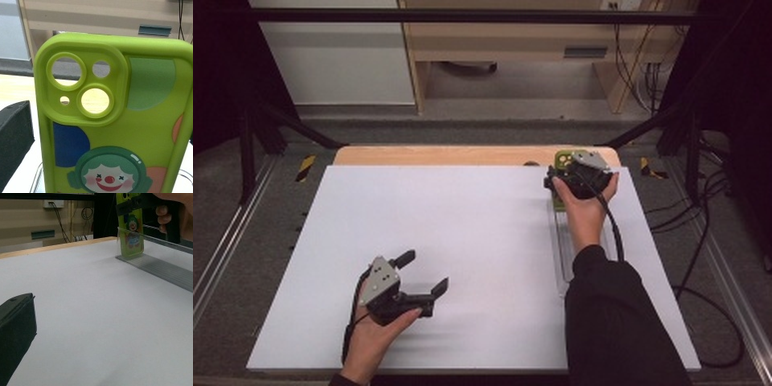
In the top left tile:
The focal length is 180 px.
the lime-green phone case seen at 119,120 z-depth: 8.6 cm
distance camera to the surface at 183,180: 18.0 cm
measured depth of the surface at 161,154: 9.3 cm
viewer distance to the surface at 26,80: 32.8 cm
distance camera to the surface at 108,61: 7.2 cm
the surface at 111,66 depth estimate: 7.3 cm
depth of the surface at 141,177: 10.0 cm
